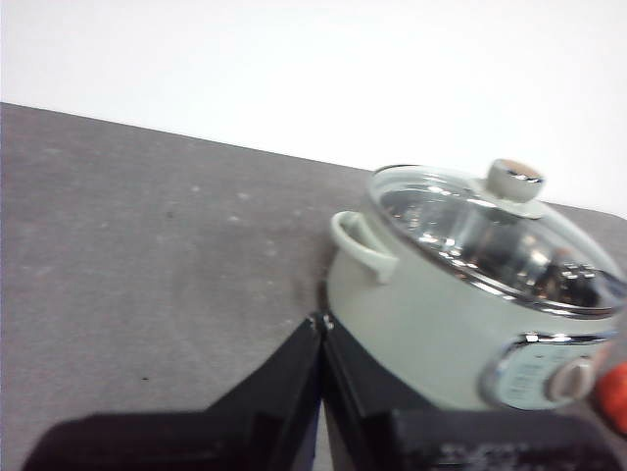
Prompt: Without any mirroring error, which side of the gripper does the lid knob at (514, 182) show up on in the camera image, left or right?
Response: Right

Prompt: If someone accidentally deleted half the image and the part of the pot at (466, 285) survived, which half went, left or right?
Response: Left

